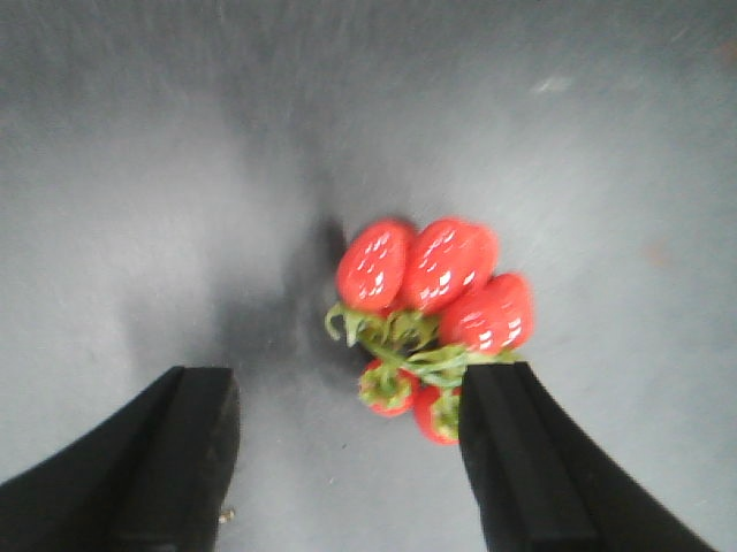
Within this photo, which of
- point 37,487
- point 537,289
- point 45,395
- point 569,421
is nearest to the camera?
point 37,487

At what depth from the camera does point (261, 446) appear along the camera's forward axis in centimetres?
21.4

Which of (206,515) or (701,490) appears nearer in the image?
(206,515)

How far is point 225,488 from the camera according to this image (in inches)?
3.98

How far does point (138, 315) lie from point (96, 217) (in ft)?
0.12

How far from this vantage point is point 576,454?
0.09 m

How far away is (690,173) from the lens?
0.769 ft

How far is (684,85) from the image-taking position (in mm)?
233

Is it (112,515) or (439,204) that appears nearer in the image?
(112,515)

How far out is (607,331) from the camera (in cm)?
23.2

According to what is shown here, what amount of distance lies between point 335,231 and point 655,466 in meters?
0.16

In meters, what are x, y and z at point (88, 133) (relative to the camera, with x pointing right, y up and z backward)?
(-0.094, 0.041, -0.202)

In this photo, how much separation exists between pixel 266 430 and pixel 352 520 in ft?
0.16

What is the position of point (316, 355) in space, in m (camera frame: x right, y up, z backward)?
(-0.015, -0.040, -0.215)

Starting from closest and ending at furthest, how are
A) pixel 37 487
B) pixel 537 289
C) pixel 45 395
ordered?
1. pixel 37 487
2. pixel 45 395
3. pixel 537 289

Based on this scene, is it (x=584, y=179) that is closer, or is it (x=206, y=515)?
(x=206, y=515)

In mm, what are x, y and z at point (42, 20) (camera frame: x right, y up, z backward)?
(-109, 81, -199)

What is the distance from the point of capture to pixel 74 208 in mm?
202

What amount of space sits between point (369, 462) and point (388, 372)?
0.156 ft

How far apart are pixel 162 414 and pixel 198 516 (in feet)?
0.06

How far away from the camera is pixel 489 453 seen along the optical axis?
3.63 inches

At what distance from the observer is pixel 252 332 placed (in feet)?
0.70

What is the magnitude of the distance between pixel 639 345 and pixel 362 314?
0.12m
